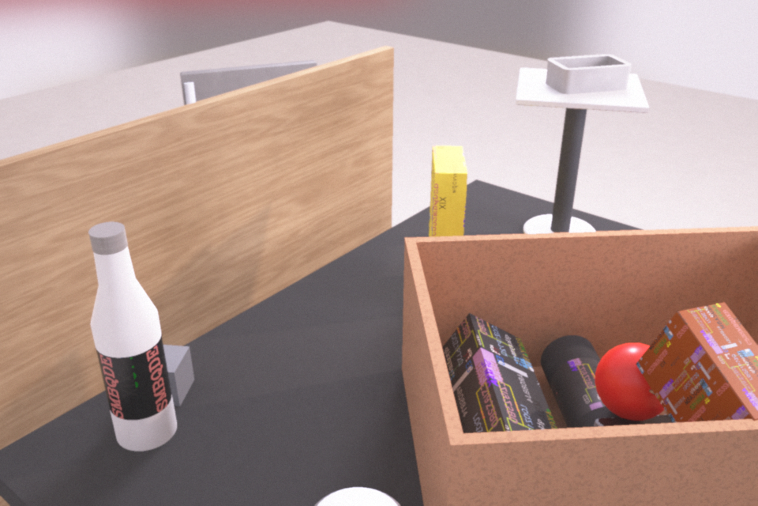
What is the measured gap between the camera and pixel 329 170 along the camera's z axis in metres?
1.30

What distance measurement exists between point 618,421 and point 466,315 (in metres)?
0.20

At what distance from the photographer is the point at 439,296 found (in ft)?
2.57

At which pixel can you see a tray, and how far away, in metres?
[587,76], 0.979 metres

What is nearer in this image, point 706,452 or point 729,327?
point 706,452

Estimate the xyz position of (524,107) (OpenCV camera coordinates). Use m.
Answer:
(0.918, -0.918, 4.624)

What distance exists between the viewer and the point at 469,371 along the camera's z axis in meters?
0.72

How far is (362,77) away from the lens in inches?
50.94

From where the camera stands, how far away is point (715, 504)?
1.791ft

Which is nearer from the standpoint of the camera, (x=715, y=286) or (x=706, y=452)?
(x=706, y=452)

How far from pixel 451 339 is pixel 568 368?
12.3 cm

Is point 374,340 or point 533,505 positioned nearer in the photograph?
point 533,505

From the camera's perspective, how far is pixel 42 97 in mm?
4781

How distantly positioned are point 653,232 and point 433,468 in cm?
35.9

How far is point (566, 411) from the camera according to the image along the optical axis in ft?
2.37

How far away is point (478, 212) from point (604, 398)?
58.0 centimetres

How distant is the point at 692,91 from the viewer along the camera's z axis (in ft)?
16.16

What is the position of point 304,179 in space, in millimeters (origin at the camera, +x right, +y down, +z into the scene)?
(-128, -125, 1260)

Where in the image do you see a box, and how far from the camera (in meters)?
[703,367], 0.557 meters
